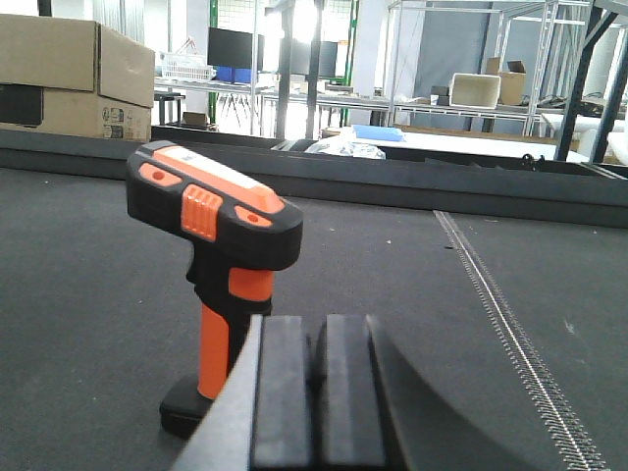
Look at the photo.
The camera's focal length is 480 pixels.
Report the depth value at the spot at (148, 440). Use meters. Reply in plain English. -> The spot at (148, 440) is at a depth of 0.326 meters.
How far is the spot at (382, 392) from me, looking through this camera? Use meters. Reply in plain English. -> The spot at (382, 392) has a depth from the camera of 0.093 meters.
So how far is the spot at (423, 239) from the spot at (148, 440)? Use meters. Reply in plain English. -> The actual distance between the spot at (423, 239) and the spot at (148, 440) is close to 0.531 meters.
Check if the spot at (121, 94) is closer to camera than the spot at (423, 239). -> nope
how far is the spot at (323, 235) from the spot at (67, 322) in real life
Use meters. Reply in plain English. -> The spot at (323, 235) lies at a distance from the spot at (67, 322) of about 0.386 meters.
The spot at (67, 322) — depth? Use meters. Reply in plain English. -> The spot at (67, 322) is at a depth of 0.457 meters.
